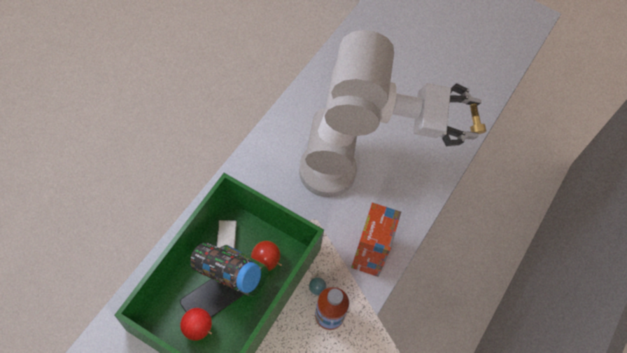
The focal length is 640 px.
Operator: What's the range from the camera to the bolt seen at <476, 121>?
[A] 2.4ft
[B] 4.2ft
[C] 1.4ft
[D] 0.8ft
Robot: B
Operator: What depth does the camera see the bottle seen at <332, 308> at?
[A] 2.0ft
[B] 4.3ft
Robot: B
Operator: Who is nearer to the camera, the spot at pixel <608, 308> or the jar seen at <225, 267>?
[A] the jar seen at <225, 267>
[B] the spot at pixel <608, 308>
Robot: B
Operator: Can you tell if the box seen at <376, 239> is more than 8.7ft away from the camera?
[A] Yes
[B] No
Robot: B
